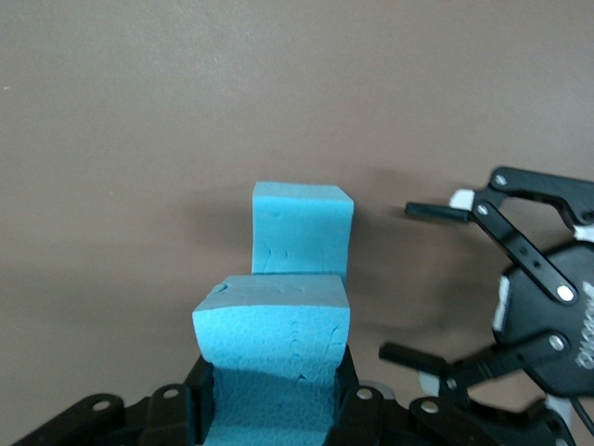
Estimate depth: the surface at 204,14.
22.4 centimetres.
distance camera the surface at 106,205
25.0 centimetres.
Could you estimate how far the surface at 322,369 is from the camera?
13.4 centimetres.
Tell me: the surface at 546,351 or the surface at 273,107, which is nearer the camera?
The surface at 546,351.
